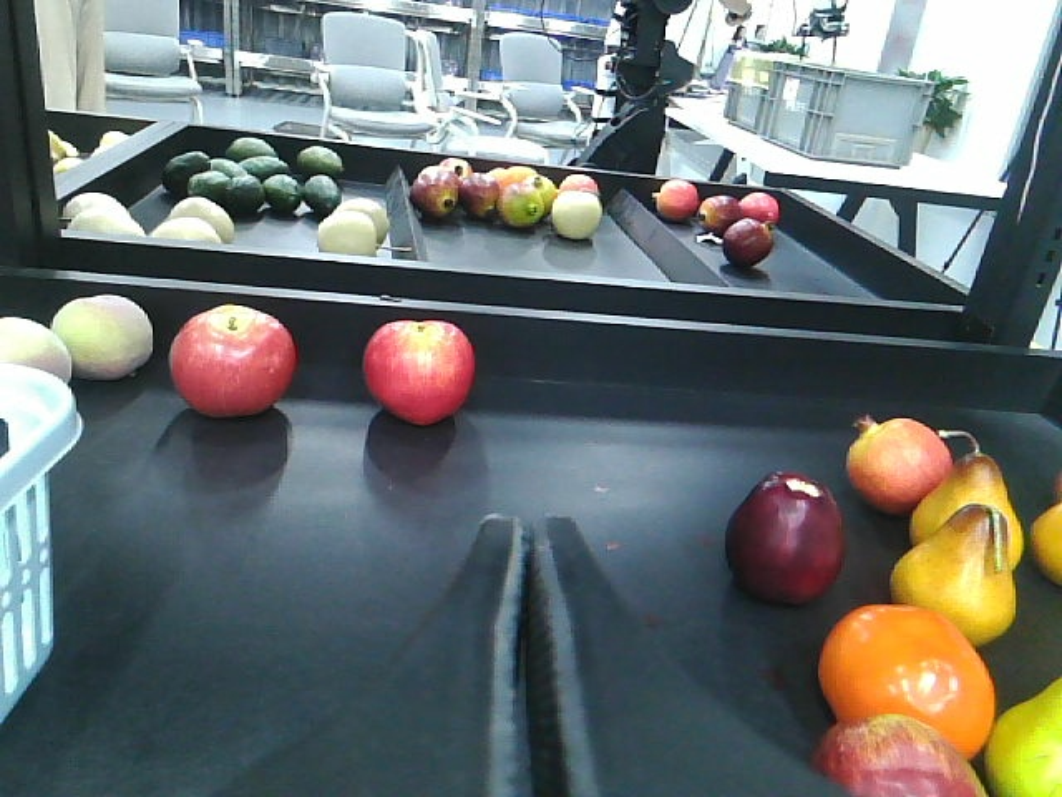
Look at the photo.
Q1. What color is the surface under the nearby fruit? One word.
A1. Black

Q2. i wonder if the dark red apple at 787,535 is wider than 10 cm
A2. No

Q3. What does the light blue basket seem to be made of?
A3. It seems to be made of plastic.

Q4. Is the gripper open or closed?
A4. The gripper's fingers are closed or nearly closed.

